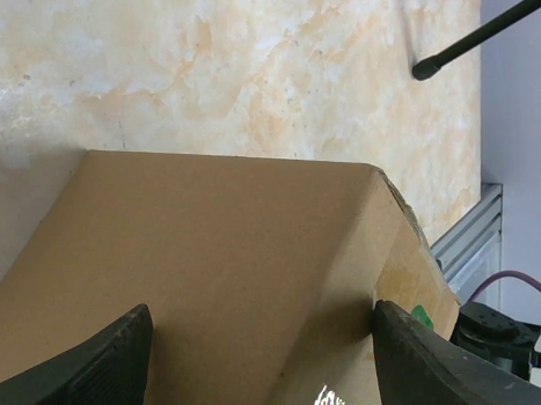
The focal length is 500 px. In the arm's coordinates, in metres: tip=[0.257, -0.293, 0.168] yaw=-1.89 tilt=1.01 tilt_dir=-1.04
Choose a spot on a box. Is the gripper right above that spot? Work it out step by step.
Box: pixel (257, 245)
Going straight down, the gripper lands at: (264, 313)
Offset right in the picture ≈ 0.001 m
Offset up in the picture ≈ 0.019 m
Picture right, in the arm's axes = (cos(yaw), sin(yaw)) = (cos(-1.89), sin(-1.89)) = (-0.314, -0.949)
Picture up, in the arm's axes = (-sin(yaw), cos(yaw)) = (0.949, -0.314)
Move = offset right × picture right + offset up × picture up = 0.001 × (-0.314, -0.949) + 0.019 × (0.949, -0.314) = (0.018, -0.007) m
New position = tip + move = (0.257, -0.293) + (0.018, -0.007) = (0.275, -0.300) m
Length of the move = √(0.018² + (-0.007)²) = 0.019 m
Lined up (within 0.02 m)? 0.019 < 0.02, so yes
